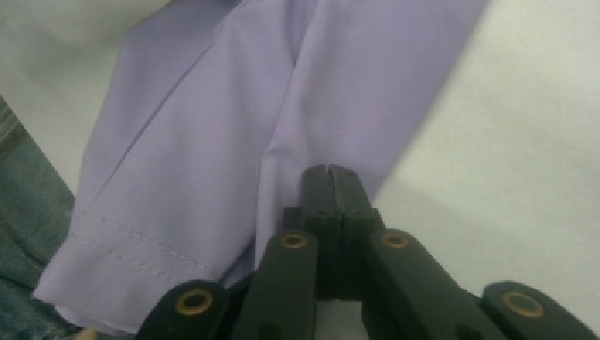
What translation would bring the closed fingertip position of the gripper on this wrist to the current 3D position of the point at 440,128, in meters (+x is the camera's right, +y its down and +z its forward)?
(0.044, -0.022, 0.002)

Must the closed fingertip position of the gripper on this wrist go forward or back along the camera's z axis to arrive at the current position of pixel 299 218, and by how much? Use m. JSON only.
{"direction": "back", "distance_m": 0.030}

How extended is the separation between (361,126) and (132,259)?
8.4cm

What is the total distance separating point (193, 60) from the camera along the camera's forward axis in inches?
4.62

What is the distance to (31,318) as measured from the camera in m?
0.19

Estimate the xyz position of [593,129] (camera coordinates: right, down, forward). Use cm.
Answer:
(10.0, -1.4, 10.4)

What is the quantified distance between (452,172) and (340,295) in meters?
0.06

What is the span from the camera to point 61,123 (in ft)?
0.50

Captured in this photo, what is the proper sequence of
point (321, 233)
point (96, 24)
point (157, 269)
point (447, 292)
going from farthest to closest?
point (96, 24) > point (157, 269) > point (321, 233) > point (447, 292)

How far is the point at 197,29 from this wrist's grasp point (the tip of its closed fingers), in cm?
8.2

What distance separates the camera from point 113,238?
9.8 centimetres

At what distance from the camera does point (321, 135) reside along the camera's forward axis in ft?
0.33

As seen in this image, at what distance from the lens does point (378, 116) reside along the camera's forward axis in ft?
0.32

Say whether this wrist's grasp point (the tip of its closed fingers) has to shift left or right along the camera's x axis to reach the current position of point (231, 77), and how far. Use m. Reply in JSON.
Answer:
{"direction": "left", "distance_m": 0.033}

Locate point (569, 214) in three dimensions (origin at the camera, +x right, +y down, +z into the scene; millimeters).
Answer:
(88, 15, 100)

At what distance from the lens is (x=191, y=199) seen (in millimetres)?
102

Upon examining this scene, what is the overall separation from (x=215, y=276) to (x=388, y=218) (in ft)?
0.20

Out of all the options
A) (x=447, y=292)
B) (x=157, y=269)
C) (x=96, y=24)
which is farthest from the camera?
(x=96, y=24)

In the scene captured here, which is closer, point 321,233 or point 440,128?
point 321,233

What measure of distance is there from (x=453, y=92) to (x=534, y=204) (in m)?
0.05

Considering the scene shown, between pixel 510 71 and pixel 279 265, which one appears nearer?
pixel 279 265

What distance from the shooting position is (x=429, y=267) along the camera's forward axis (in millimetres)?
60

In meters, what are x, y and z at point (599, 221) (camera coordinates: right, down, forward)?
(0.096, 0.016, 0.098)

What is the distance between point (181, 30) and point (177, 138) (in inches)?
2.00

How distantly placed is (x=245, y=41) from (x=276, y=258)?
0.08 metres

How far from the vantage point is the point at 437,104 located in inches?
4.34

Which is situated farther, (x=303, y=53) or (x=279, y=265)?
(x=303, y=53)
